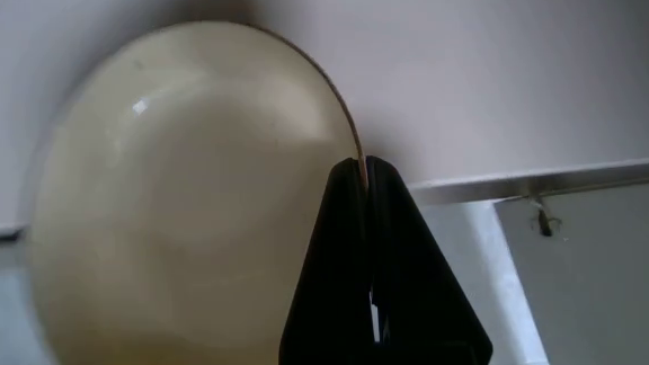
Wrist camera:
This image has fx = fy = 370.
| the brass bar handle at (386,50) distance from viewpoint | can't see any brass bar handle |
